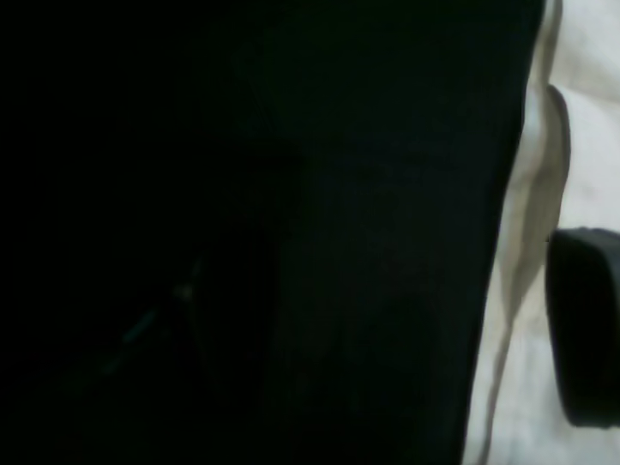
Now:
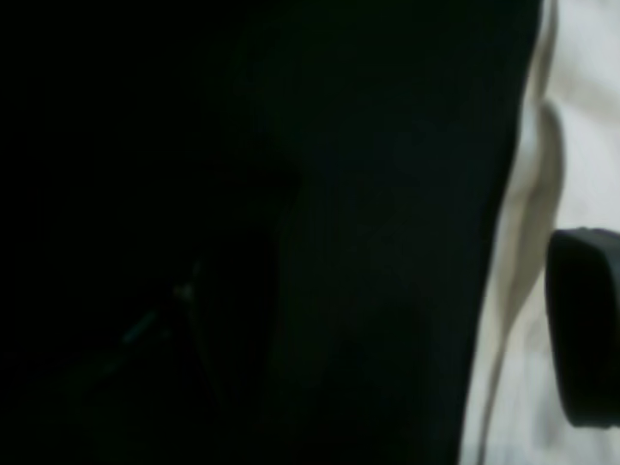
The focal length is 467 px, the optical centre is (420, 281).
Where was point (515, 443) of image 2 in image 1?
[522, 427]
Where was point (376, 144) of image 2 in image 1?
[381, 128]
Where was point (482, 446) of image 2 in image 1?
[488, 431]
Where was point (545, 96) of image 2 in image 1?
[550, 80]
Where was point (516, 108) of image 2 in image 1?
[521, 92]
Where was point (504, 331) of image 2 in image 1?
[510, 317]
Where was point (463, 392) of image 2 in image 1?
[469, 377]
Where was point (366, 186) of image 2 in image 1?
[371, 170]
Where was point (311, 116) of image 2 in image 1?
[315, 99]
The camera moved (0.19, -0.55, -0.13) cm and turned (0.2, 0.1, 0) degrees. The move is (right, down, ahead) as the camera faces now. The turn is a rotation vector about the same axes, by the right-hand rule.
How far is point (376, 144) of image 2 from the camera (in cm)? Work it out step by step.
Same point in image 1: (381, 128)
Lens distortion: small
Without the rotation = (381, 128) rotated by (-0.2, -0.1, 0) degrees = (380, 130)
Disparity in y = 130 - 144 = -14 px
Pixels from centre = 130 - 281 = -151 px
Depth = (focal length × move down - pixels from centre × move ahead) / disparity = (467 × (-0.55) - (-151) × (-0.13)) / (-14) = (-256.85 - 19.63) / (-14) = -276.48 / (-14) = 19.7 cm
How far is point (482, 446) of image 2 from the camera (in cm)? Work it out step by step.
Same point in image 1: (488, 431)
Lens distortion: small
Without the rotation = (488, 431) rotated by (-0.2, -0.1, 0) degrees = (487, 433)
Disparity in y = 433 - 446 = -13 px
Pixels from centre = 433 - 281 = 152 px
Depth = (focal length × move down - pixels from centre × move ahead) / disparity = (467 × (-0.55) - 152 × (-0.13)) / (-13) = (-256.85 - (-19.76)) / (-13) = -237.09 / (-13) = 18.2 cm
